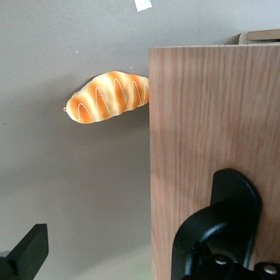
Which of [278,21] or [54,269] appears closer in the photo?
[54,269]

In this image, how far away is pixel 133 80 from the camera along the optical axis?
0.326 m

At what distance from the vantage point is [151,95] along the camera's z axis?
18.9 centimetres

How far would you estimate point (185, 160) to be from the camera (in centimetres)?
16.3

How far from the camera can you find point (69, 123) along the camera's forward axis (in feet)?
1.103

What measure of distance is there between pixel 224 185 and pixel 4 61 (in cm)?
29.3

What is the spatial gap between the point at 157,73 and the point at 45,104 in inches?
7.90

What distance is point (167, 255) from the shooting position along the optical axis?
0.209 m

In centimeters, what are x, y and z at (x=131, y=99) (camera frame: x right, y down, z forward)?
(-1.3, -5.8, 32.8)

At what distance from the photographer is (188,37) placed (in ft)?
1.233

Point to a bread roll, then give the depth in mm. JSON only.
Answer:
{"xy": [107, 97], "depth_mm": 307}

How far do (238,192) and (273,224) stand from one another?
2.1cm

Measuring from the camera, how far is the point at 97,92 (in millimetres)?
303

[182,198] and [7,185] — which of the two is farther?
[7,185]

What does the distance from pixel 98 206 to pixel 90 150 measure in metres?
0.110

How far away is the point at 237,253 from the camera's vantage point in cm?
12.5

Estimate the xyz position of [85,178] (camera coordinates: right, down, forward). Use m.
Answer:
(-0.092, 0.065, 0.375)

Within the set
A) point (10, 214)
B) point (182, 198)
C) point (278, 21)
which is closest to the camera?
point (182, 198)
